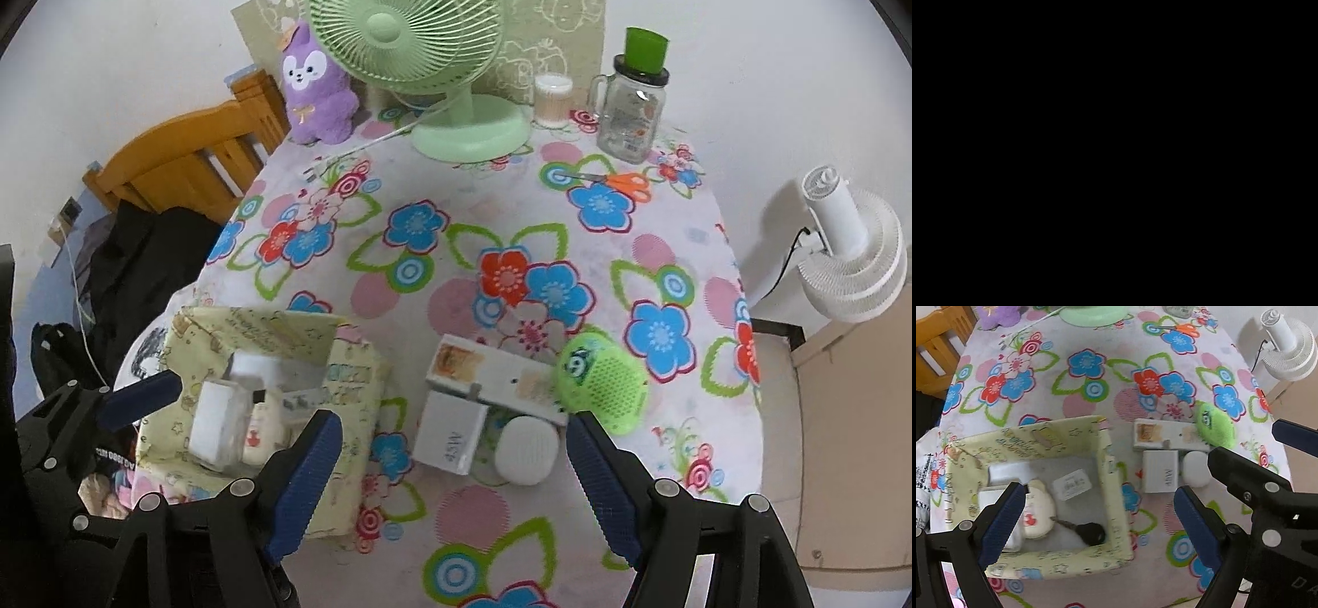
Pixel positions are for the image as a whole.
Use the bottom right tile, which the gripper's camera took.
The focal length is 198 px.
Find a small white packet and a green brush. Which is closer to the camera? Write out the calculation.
Small white packet: at (1071, 483), depth ≈ 22.1 cm
Green brush: at (1217, 424), depth ≈ 28.3 cm
Comparison: 22.1 < 28.3
Closer to the camera: small white packet
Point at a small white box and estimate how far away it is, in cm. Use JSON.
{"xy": [1160, 470], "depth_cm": 24.7}
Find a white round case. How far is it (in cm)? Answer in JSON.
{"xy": [1194, 469], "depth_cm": 26.0}
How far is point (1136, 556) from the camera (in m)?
0.23
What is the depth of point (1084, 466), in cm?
27.6
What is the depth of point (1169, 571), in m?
0.21
